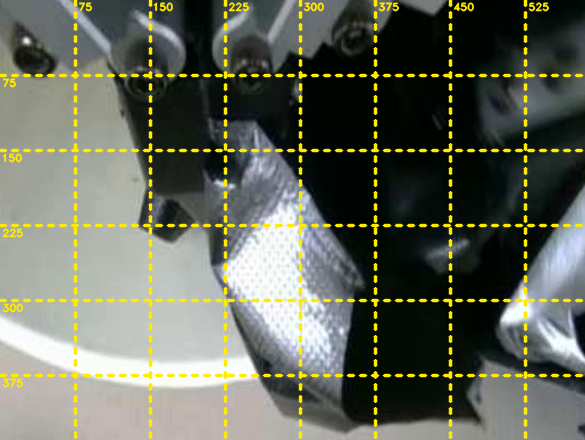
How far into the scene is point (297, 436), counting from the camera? 44 cm
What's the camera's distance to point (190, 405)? 42 cm
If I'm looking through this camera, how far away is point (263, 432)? 43 cm
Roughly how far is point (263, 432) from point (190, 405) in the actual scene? 6 cm
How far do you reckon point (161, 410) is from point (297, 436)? 11 cm
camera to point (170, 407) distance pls 42 cm
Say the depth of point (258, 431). 43 cm
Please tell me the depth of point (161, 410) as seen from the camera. 41 cm
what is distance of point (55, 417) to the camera 38 cm
